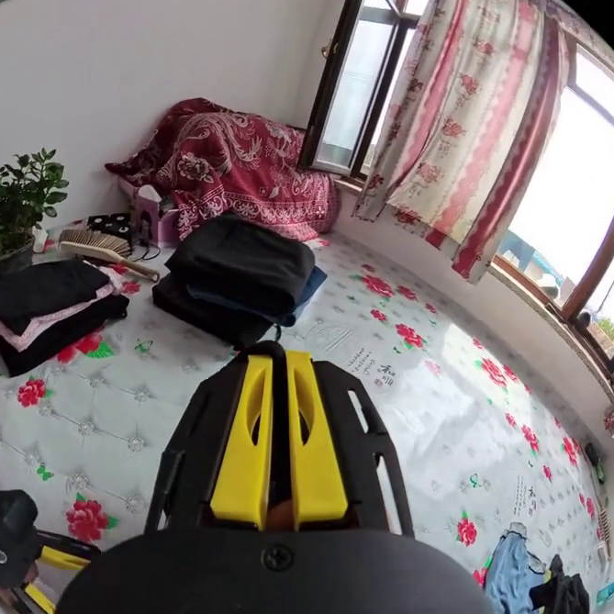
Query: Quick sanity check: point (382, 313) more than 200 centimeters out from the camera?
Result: No.
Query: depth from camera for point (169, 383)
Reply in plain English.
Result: 50.5 centimeters or so.
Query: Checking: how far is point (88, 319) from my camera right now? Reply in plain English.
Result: Depth: 50.3 centimeters.
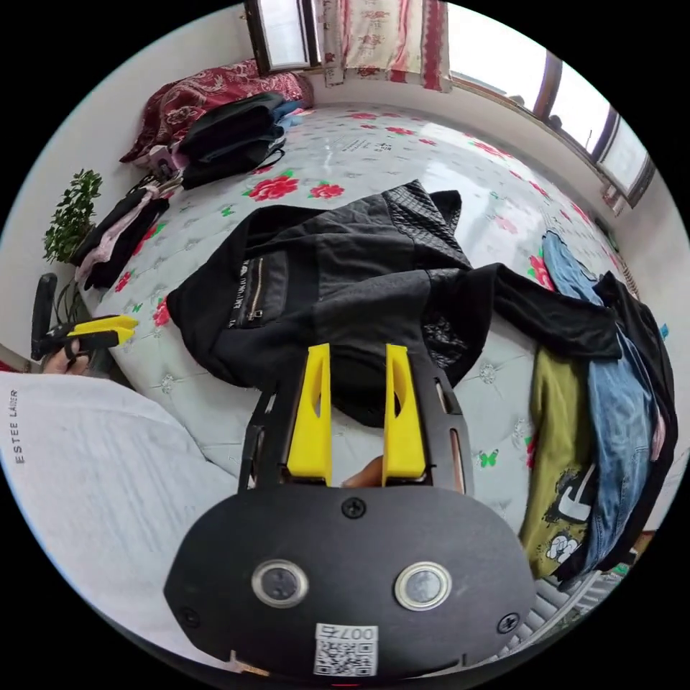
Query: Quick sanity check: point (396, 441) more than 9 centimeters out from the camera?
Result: No.
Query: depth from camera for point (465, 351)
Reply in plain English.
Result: 25.8 centimeters or so.
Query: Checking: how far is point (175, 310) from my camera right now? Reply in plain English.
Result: Depth: 26.4 centimeters.
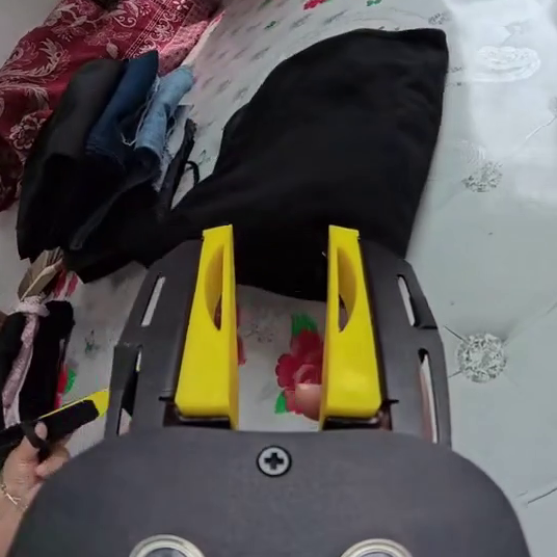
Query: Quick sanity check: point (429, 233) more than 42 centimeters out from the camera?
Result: No.
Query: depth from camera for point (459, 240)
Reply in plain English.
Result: 19.2 centimeters or so.
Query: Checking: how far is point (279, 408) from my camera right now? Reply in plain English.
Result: Depth: 23.7 centimeters.
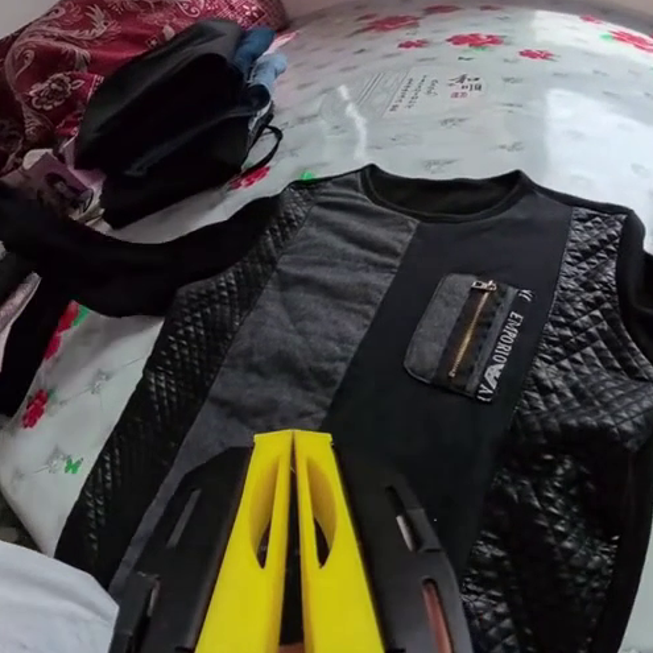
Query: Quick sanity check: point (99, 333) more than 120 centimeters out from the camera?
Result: No.
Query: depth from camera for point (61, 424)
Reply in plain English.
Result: 45.3 centimeters or so.
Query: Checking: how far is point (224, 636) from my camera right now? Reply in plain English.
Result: Depth: 4.7 centimeters.
